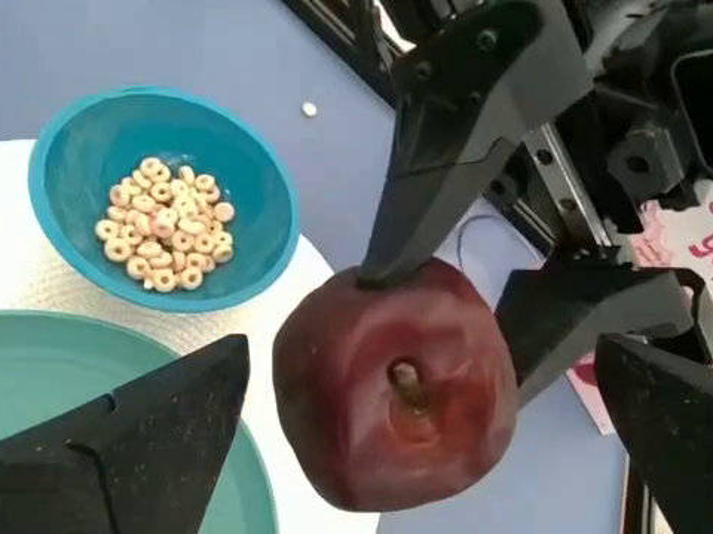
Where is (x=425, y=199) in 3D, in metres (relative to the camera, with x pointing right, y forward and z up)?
(0.017, 0.116, 0.016)

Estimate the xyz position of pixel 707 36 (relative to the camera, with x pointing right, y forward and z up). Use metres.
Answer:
(0.098, 0.129, 0.064)

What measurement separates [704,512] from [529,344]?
73 mm

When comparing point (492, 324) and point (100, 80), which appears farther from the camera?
point (100, 80)

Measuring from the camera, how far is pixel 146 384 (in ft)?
0.257

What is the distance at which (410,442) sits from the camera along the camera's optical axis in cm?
10.6

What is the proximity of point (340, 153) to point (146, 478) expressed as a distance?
0.423 metres

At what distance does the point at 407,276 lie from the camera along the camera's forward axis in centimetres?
11.4

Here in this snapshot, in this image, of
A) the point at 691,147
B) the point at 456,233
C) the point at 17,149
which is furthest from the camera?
the point at 456,233

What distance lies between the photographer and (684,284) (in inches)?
6.34

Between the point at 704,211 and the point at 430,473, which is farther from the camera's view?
the point at 704,211

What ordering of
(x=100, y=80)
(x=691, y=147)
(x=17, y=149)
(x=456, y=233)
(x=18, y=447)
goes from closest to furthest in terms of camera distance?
(x=18, y=447), (x=691, y=147), (x=17, y=149), (x=100, y=80), (x=456, y=233)

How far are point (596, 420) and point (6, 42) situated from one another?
2.001 feet

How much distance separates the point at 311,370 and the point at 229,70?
400 mm

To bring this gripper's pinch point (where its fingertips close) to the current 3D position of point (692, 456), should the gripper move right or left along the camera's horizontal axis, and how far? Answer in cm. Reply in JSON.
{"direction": "right", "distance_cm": 4.1}

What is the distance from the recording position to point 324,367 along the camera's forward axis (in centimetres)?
10.6

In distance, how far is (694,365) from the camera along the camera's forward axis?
0.083 meters

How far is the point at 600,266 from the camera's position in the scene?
16.2cm

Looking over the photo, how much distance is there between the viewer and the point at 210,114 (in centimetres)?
32.9

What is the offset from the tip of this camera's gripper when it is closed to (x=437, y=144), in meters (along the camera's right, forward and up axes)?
(0.007, 0.018, 0.051)

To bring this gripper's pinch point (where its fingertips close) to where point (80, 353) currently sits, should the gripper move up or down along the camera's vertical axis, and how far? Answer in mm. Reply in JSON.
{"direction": "down", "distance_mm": 29}

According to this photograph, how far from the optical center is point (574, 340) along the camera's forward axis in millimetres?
141

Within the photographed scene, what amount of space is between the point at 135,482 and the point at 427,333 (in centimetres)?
6.3

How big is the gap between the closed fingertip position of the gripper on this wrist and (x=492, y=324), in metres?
0.019

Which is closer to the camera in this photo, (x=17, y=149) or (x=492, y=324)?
(x=492, y=324)

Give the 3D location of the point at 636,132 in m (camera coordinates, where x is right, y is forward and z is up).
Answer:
(0.083, 0.139, 0.040)

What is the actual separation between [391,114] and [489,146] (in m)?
0.442
